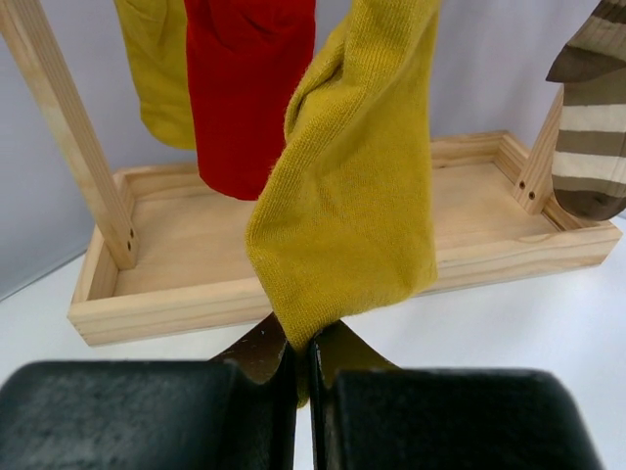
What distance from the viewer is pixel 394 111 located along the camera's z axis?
104 millimetres

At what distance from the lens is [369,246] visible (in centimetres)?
11.3

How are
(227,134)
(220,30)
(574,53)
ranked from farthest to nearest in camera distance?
(574,53) > (227,134) > (220,30)

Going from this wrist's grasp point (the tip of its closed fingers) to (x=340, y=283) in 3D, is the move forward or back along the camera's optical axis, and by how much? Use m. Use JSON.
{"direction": "back", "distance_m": 0.044}

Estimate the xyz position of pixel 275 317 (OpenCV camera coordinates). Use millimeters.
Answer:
(-10, 22, 105)

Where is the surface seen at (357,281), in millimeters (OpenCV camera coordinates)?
(13, 12, 108)

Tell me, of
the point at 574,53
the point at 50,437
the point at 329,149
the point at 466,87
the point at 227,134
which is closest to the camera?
the point at 50,437

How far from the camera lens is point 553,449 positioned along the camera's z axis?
0.030 meters

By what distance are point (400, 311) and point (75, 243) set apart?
432 mm

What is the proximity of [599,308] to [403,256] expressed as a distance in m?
0.400

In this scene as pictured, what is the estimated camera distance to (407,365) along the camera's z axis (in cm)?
35.4

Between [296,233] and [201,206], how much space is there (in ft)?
1.452

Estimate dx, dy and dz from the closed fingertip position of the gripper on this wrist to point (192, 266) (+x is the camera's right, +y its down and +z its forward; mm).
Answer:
(-134, 12, 287)

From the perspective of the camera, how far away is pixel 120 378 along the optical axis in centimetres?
3.4

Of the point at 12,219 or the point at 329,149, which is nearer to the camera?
the point at 329,149

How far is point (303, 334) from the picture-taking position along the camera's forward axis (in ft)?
0.308

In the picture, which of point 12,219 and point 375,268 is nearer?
point 375,268

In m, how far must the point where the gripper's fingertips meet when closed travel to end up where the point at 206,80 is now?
0.138

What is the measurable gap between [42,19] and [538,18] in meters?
0.539

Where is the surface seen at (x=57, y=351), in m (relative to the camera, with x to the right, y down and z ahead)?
(-0.246, 0.108, 0.365)

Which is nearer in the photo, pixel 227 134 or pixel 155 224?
pixel 227 134

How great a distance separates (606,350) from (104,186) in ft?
1.684

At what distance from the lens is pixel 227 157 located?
0.826ft

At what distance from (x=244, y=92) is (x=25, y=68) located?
0.183 meters

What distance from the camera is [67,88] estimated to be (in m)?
0.314

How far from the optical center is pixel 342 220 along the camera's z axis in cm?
10.8

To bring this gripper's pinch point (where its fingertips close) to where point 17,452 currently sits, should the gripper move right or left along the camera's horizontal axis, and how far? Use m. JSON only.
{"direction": "left", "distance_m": 0.019}
